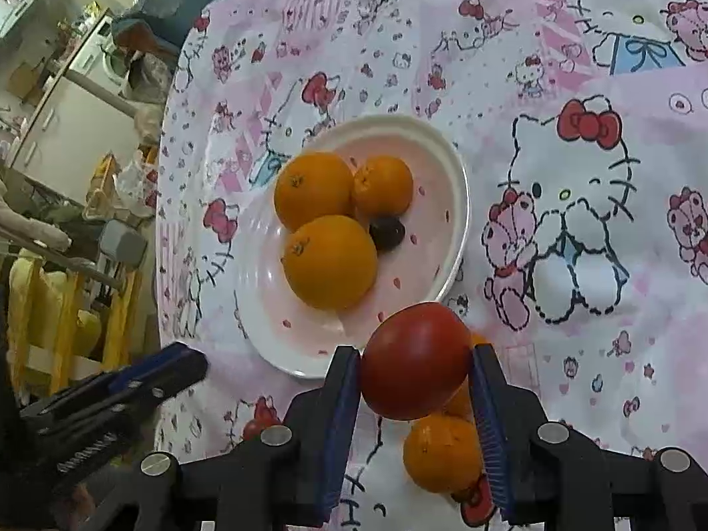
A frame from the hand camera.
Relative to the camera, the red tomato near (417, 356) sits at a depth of 4.4 in.
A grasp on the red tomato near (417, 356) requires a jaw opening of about 1.5 in.
